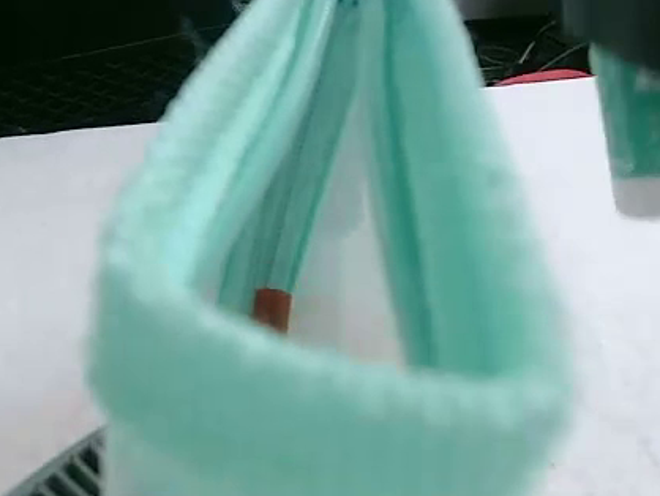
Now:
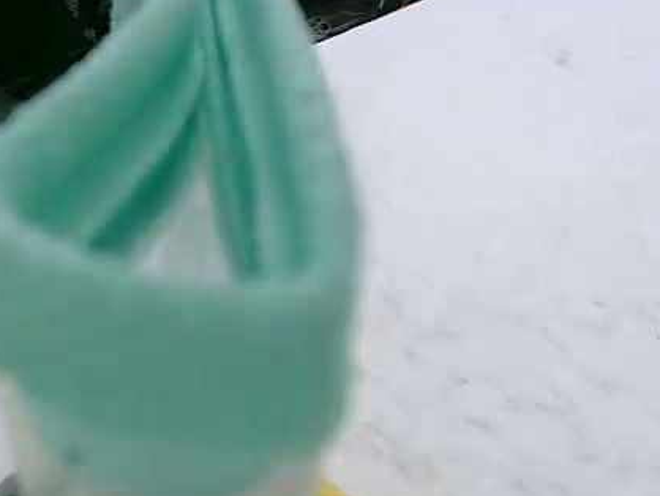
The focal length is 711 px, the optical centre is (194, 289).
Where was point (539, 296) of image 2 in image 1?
[648, 407]
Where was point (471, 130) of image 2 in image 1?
[619, 221]
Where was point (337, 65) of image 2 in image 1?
[498, 114]
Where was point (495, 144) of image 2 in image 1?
[640, 243]
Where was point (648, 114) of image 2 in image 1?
out of view
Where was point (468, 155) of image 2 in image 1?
[610, 246]
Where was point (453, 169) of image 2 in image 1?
[592, 255]
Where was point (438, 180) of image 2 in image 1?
[574, 261]
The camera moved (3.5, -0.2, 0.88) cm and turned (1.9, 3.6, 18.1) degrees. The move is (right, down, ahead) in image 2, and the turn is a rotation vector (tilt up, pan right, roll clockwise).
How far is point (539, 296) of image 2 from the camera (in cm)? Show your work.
Same point in image 1: (648, 407)
Lens distortion: small
Corrected for the turn = (648, 407) rotated by (-1.9, -3.6, -18.1) degrees = (606, 291)
Disparity in x = 606 - 539 = 67 px
Pixels from centre = 606 - 194 = 412 px
Depth = (focal length * move right - pixels from centre * move ahead) / disparity = (711 * 3.5 - 412 * 0.88) / 67 = (2488.5 - 362.56) / 67 = 2125.94 / 67 = 31.7 cm
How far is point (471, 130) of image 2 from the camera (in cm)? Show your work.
Same point in image 1: (619, 221)
Lens distortion: small
Corrected for the turn = (619, 221) rotated by (-1.9, -3.6, -18.1) degrees = (523, 129)
Disparity in x = 523 - 471 = 52 px
Pixels from centre = 523 - 194 = 329 px
Depth = (focal length * move right - pixels from centre * move ahead) / disparity = (711 * 3.5 - 329 * 0.88) / 52 = (2488.5 - 289.52) / 52 = 2198.98 / 52 = 42.3 cm
